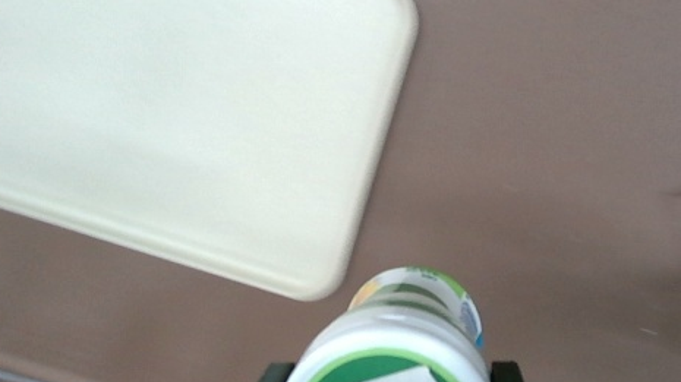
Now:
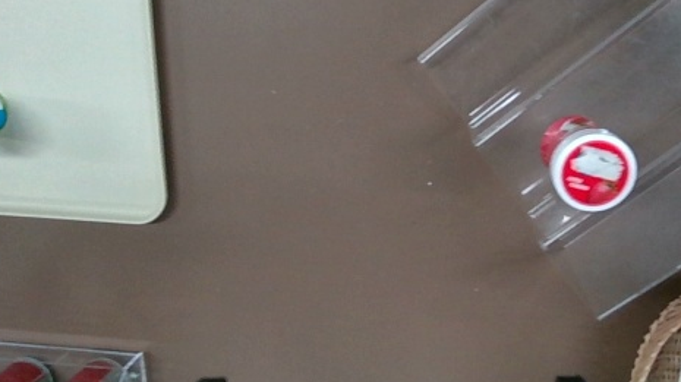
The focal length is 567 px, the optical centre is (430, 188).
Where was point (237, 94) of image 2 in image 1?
[464, 177]
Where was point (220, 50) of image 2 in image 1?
[462, 123]
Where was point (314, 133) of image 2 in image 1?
[537, 244]
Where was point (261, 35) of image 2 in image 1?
[518, 120]
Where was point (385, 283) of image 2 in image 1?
out of view
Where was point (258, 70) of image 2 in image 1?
[499, 158]
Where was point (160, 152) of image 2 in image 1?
[344, 218]
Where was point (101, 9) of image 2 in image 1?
[336, 36]
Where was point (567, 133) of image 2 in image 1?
out of view
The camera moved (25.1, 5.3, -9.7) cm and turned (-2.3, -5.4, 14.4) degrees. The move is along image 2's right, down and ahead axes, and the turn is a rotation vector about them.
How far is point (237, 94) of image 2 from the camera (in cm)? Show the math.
In image 1: (464, 177)
Lens distortion: small
Without the rotation = (464, 177) rotated by (2.3, 5.4, -14.4) degrees = (511, 139)
Parallax in x = 511 − 237 = 274 px
Pixels from centre = 511 − 430 = 81 px
Depth = (focal length × move right − pixels from centre × move ahead) ÷ parallax = (567 × 25.1 − 81 × (-9.7)) ÷ 274 = (14231.7 − (-785.7)) ÷ 274 = 15017.4 ÷ 274 = 54.8 cm
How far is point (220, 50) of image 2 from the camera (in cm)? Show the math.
In image 1: (462, 123)
Lens distortion: small
Without the rotation = (462, 123) rotated by (2.3, 5.4, -14.4) degrees = (495, 87)
Parallax in x = 495 − 220 = 275 px
Pixels from centre = 495 − 430 = 65 px
Depth = (focal length × move right − pixels from centre × move ahead) ÷ parallax = (567 × 25.1 − 65 × (-9.7)) ÷ 275 = (14231.7 − (-630.5)) ÷ 275 = 14862.2 ÷ 275 = 54.0 cm
